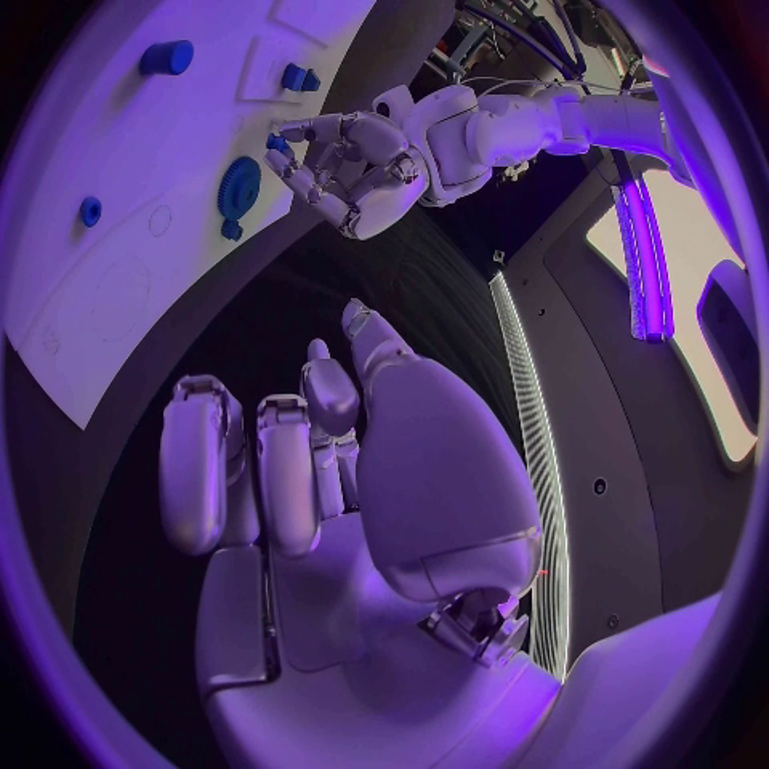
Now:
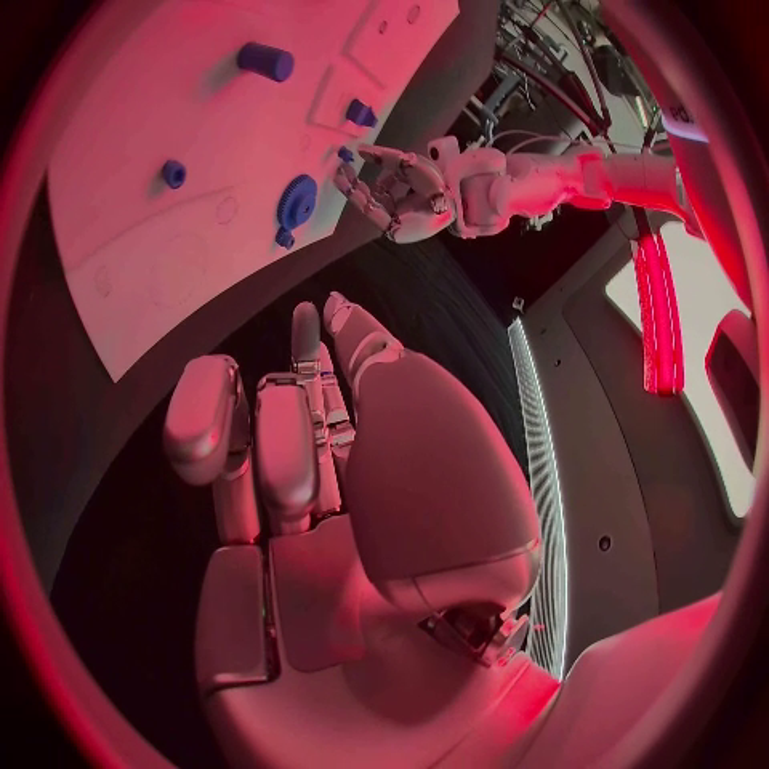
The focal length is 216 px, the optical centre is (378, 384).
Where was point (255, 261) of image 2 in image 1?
[204, 262]
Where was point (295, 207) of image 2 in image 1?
[236, 195]
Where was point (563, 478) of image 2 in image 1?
[554, 428]
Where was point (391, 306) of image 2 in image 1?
[367, 275]
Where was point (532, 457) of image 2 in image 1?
[523, 409]
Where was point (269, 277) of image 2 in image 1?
[225, 273]
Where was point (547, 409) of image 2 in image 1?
[533, 359]
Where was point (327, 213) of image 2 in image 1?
[277, 192]
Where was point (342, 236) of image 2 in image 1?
[301, 211]
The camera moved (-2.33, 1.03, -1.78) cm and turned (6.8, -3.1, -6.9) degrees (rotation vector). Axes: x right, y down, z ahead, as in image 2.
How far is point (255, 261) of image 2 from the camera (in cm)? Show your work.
Match in image 1: (204, 262)
Lens distortion: too large to triangulate
Estimated depth ≈ 22.7 cm
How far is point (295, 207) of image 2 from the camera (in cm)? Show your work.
Match in image 1: (236, 195)
Lens distortion: too large to triangulate
Estimated depth ≈ 20.8 cm
